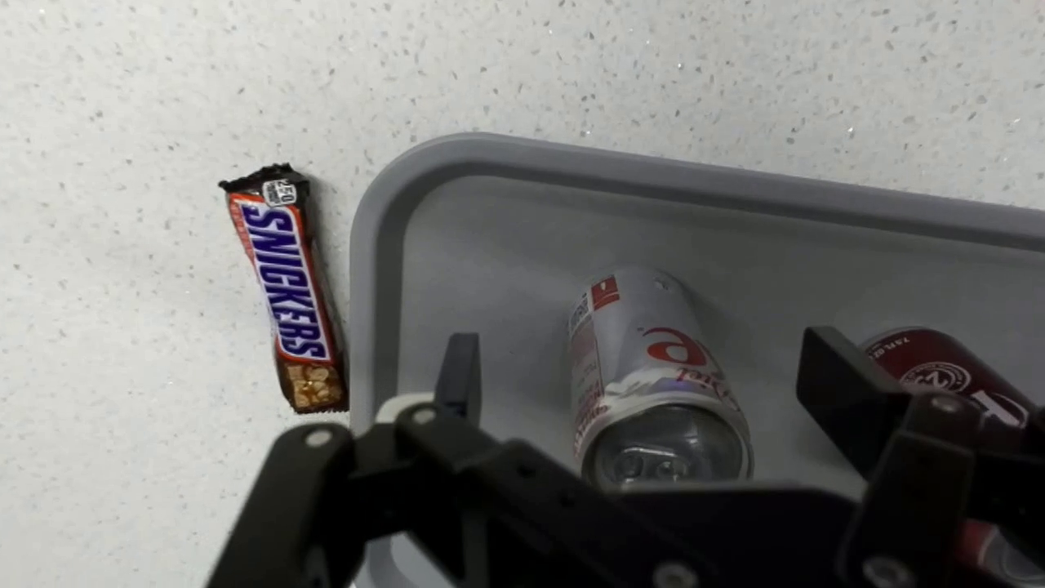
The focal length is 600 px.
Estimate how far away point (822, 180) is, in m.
0.239
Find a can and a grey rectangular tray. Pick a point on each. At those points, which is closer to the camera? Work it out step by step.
Can: pixel (658, 417), depth ≈ 17.9 cm
Grey rectangular tray: pixel (499, 215), depth ≈ 26.5 cm
Depths: 17.9 < 26.5
Answer: can
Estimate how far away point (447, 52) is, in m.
0.239
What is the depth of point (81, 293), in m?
0.293
